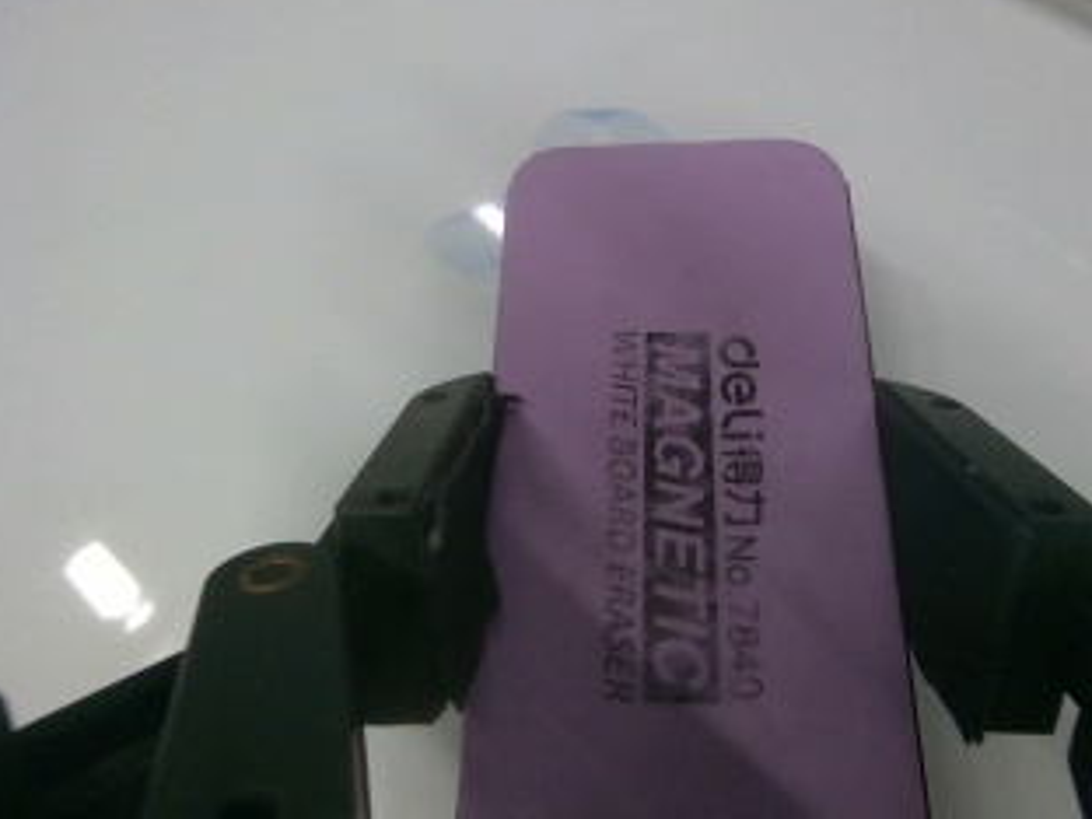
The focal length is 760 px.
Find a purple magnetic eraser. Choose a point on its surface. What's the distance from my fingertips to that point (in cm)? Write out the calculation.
Where the fingertips would meet: pixel (664, 442), depth: about 11.2 cm
Purple magnetic eraser: pixel (691, 691), depth: about 7.6 cm
Ahead = object depth - fingertip depth = 7.6 - 11.2 = -3.6 cm
Right of the fingertips: about 0.0 cm
Down from the fingertips: about 2.3 cm
Straight-line distance = sqrt(ahead^2 + right^2 + down^2) = sqrt((-3.6)^2 + 0.0^2 + 2.3^2) = 4.3 cm
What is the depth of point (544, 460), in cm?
8.6
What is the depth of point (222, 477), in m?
0.128
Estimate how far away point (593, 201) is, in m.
0.096
